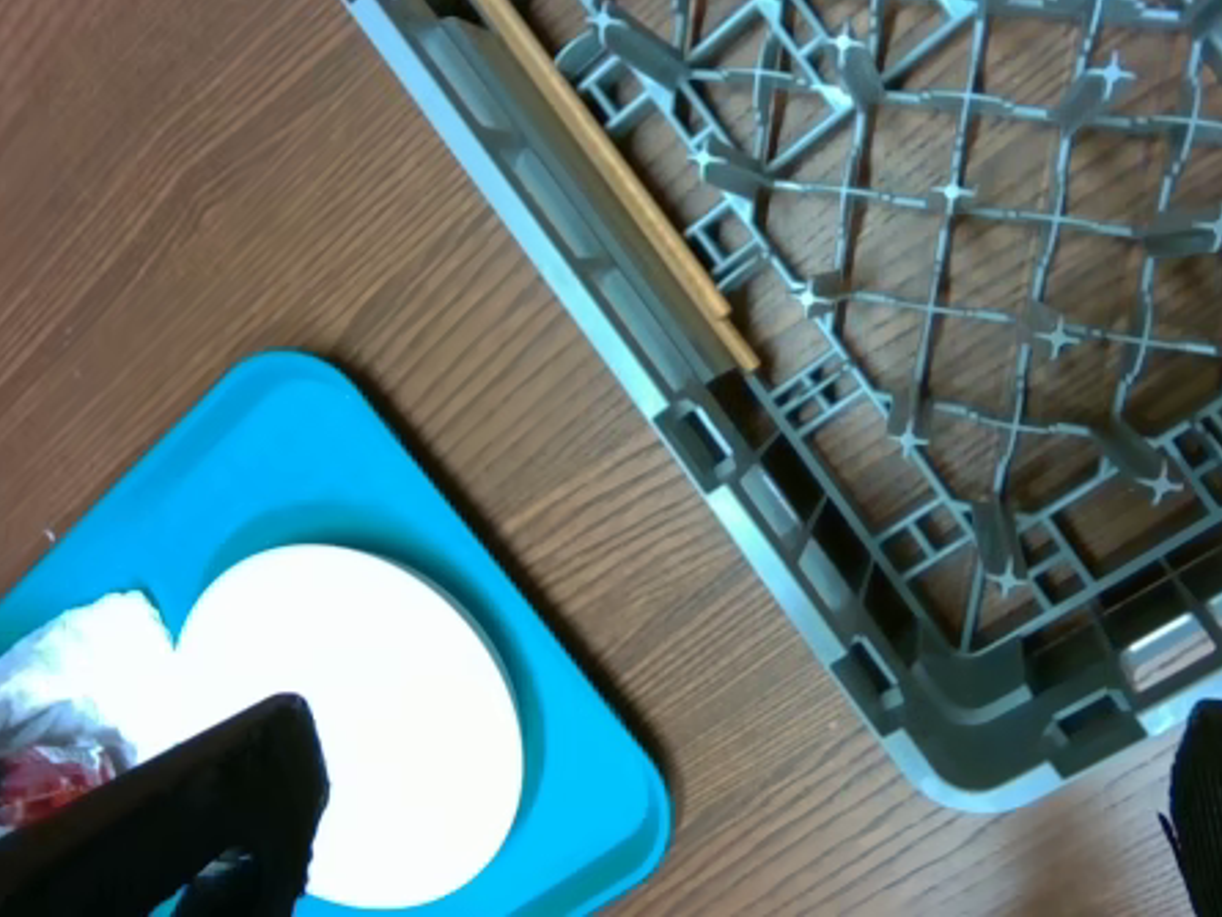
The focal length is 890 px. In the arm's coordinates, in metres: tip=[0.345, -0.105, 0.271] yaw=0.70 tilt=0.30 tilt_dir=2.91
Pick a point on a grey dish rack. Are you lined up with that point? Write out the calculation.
Grey dish rack: pixel (1113, 286)
Where the gripper would land: (872, 383)
Error right in the picture ≈ 0.089 m
Error up in the picture ≈ 0.039 m
Picture right, in the arm's axes = (cos(yaw), sin(yaw)) = (cos(0.70), sin(0.70)) = (0.765, 0.644)
Picture up, in the arm's axes = (-sin(yaw), cos(yaw)) = (-0.644, 0.765)
Move = error right × picture right + error up × picture up = 0.089 × (0.765, 0.644) + 0.039 × (-0.644, 0.765) = (0.043, 0.087) m
Target = tip + move = (0.345, -0.105) + (0.043, 0.087) = (0.388, -0.018) m
Length of the move = √(0.043² + 0.087²) = 0.097 m
Lined up (within 0.02 m)? 0.097 ≥ 0.02, so no
